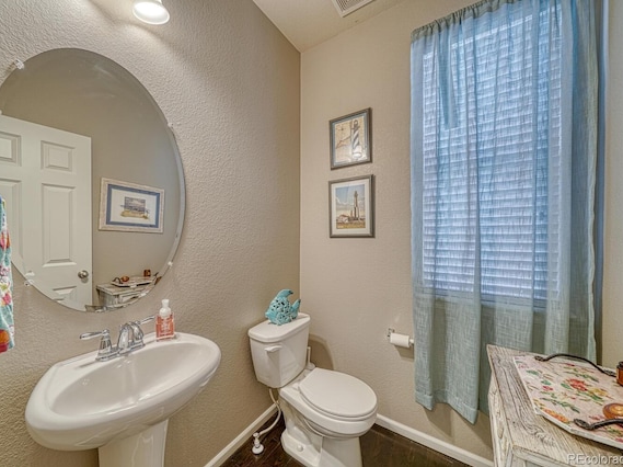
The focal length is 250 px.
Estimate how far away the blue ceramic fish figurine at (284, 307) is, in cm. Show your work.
Opposite edges: (283, 289), (283, 324)
Actual span ≈ 21.9 cm
Span in the image = 324 − 289 = 35 px
Depth = focal length × actual span / span in the image = 250 × 21.9 / 35 = 156.4 cm
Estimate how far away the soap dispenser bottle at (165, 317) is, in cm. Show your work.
Opposite edges: (163, 299), (165, 339)
Actual span ≈ 16.8 cm
Span in the image = √((165 − 163)² + (339 − 299)²) = 40 px
Depth = focal length × actual span / span in the image = 250 × 16.8 / 40 = 105.0 cm
